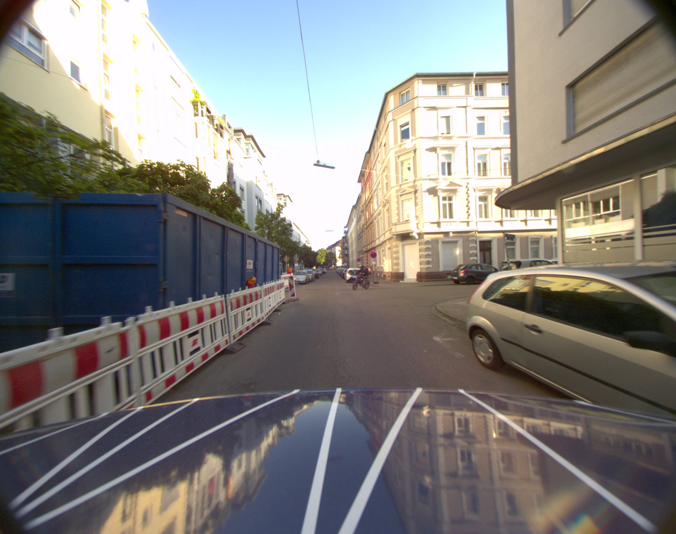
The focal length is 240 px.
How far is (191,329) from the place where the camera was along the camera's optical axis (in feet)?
11.8

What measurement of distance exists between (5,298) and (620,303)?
6.40m

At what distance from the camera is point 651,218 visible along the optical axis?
173 inches

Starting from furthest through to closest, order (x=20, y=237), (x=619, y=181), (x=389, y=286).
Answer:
(x=389, y=286) → (x=619, y=181) → (x=20, y=237)

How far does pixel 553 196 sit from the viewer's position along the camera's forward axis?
6161mm

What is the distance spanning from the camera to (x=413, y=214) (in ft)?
66.3

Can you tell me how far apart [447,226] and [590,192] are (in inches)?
580

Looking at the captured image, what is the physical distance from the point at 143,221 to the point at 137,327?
1.31m

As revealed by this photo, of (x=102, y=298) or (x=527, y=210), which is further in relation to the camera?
(x=527, y=210)

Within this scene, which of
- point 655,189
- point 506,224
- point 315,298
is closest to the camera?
point 655,189

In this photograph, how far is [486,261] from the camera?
20.3 m

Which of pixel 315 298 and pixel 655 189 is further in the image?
pixel 315 298

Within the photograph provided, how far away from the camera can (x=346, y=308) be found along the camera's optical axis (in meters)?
9.32

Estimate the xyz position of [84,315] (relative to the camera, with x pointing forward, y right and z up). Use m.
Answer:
(2.95, -3.16, -0.57)

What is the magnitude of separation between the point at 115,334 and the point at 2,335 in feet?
4.43

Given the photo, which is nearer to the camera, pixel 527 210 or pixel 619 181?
pixel 619 181

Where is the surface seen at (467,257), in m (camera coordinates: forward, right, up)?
(19.66, 10.61, 1.03)

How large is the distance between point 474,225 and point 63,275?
22.5 metres

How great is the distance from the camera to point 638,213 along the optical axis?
450 cm

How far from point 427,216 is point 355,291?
9.29 m

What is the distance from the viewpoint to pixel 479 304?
3520mm

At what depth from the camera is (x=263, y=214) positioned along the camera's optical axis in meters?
24.8

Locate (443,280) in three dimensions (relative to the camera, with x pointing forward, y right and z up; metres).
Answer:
(19.47, 8.52, -0.87)
